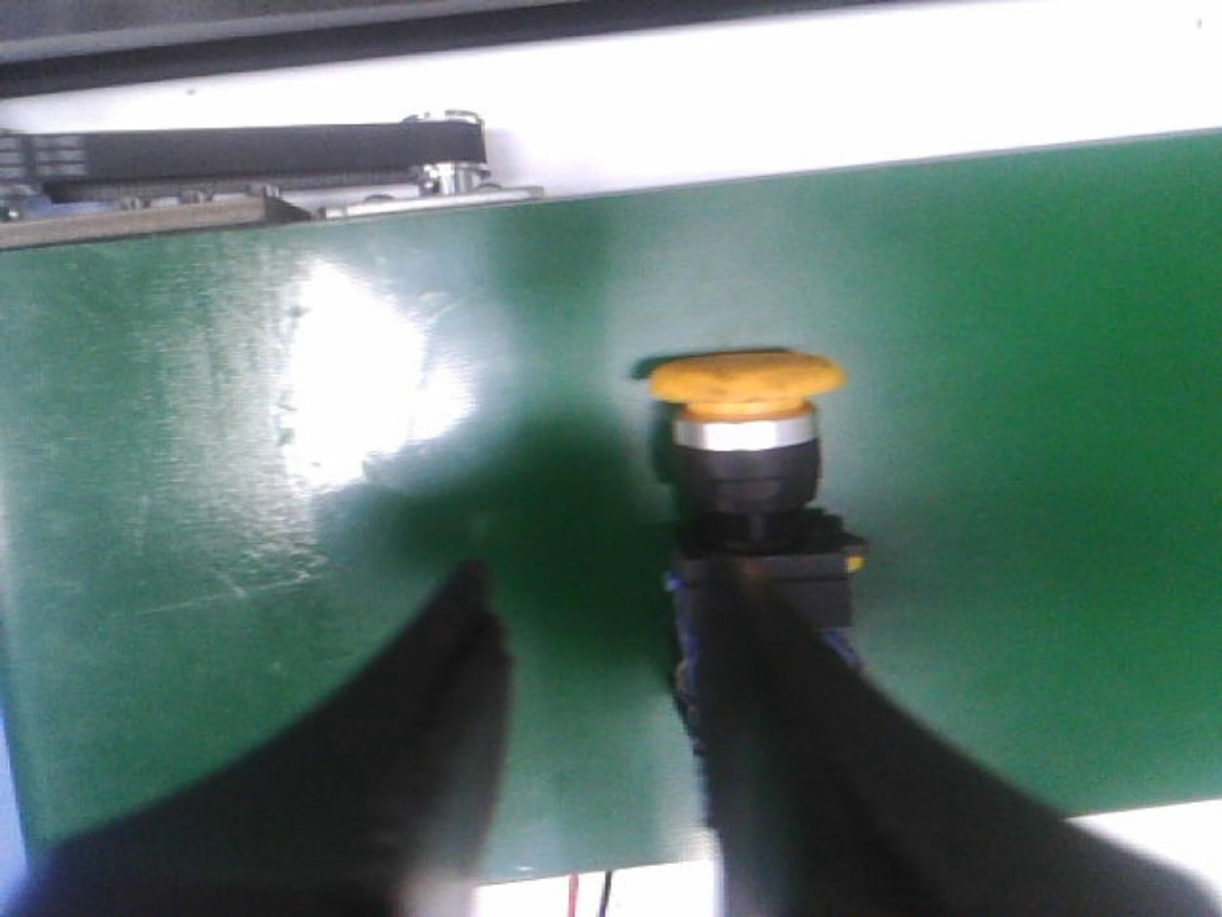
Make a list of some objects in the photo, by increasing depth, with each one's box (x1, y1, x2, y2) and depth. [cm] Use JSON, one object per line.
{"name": "black device with orange knob", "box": [649, 352, 867, 751], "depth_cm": 19.0}
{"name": "black metal mechanism", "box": [0, 111, 542, 248], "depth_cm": 20.2}

